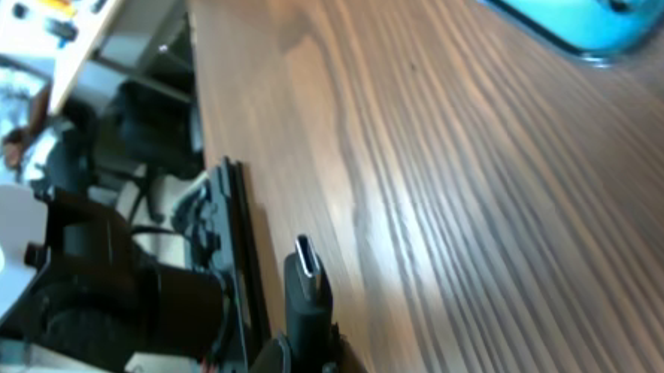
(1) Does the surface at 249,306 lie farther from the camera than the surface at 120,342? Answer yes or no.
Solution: yes
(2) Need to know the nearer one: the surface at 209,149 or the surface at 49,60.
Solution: surface at 209,149
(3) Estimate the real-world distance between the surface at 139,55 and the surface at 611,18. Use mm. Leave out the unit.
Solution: 2359
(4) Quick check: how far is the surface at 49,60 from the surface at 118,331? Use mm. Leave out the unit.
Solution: 2382
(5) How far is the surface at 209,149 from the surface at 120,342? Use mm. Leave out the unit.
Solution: 260
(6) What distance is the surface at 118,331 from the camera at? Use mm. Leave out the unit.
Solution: 278
